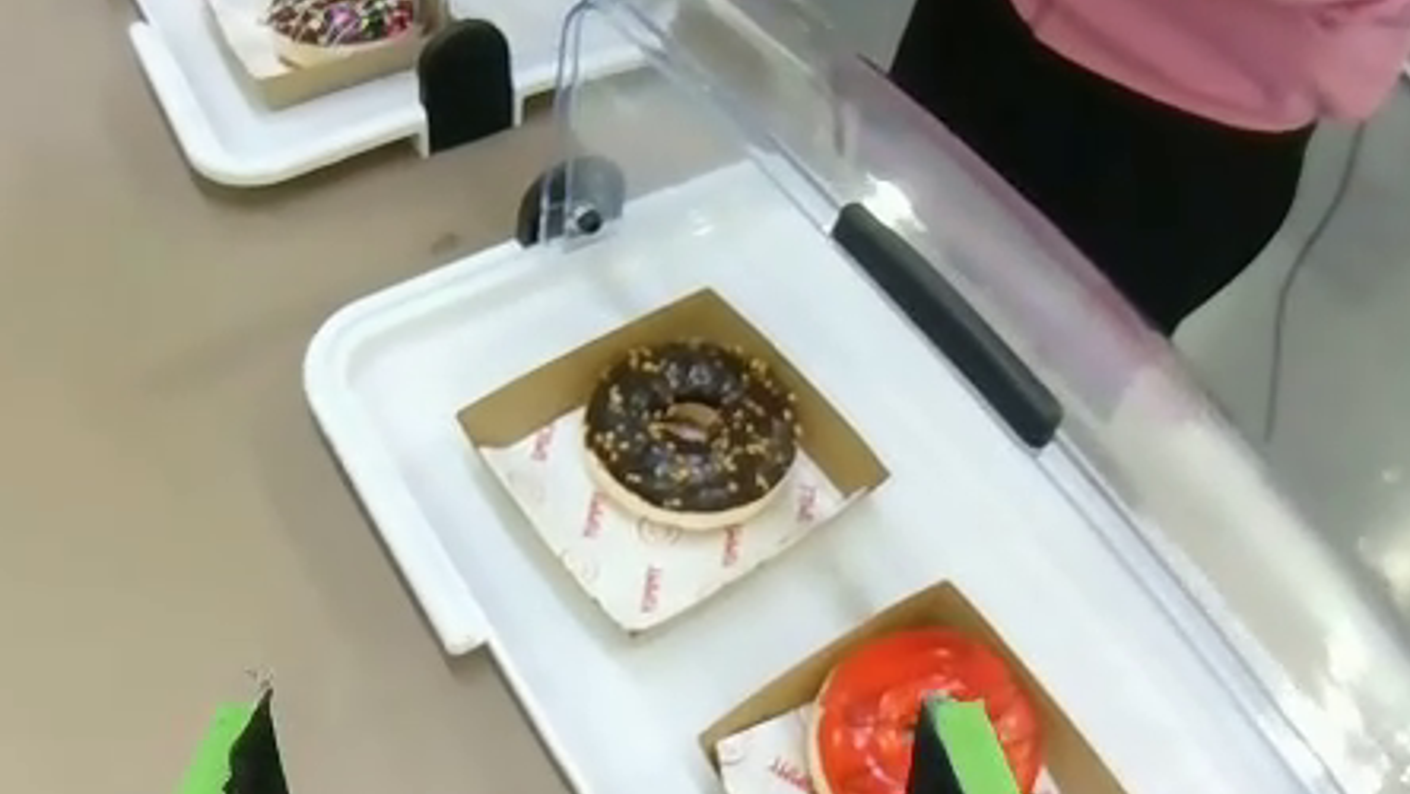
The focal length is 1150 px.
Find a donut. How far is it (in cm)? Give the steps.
Pixel: (687, 417)
Endpoints: (585, 435), (795, 435)
Span in the image = 795 − 585 = 210 px
Actual span ≈ 9.1 cm
Depth = focal length × actual span / span in the image = 1150 × 9.1 / 210 = 49.8 cm
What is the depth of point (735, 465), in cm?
48.4
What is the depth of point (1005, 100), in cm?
86.2
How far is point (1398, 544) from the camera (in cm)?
163.3
